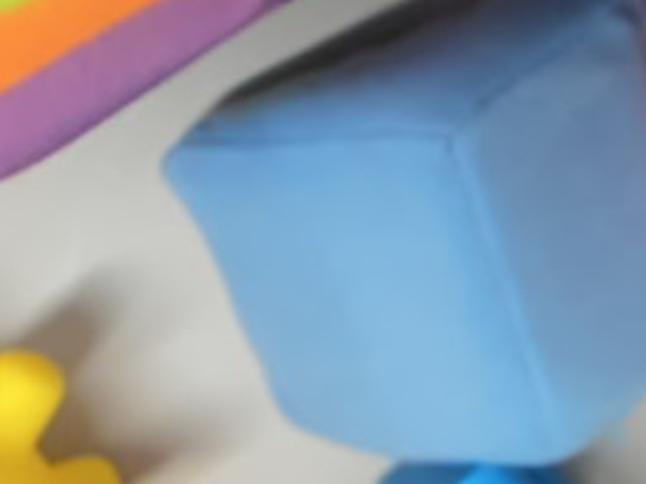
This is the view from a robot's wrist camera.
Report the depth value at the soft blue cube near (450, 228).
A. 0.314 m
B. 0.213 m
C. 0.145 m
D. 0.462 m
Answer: B
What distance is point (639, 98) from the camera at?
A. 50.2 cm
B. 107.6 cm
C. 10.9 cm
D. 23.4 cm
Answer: D
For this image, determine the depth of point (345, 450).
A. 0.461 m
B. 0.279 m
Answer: B
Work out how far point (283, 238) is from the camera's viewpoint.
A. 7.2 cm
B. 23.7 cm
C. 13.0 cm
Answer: B
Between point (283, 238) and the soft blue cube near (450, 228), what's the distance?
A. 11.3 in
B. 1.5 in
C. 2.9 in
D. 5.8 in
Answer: B
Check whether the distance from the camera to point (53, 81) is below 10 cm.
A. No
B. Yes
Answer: A
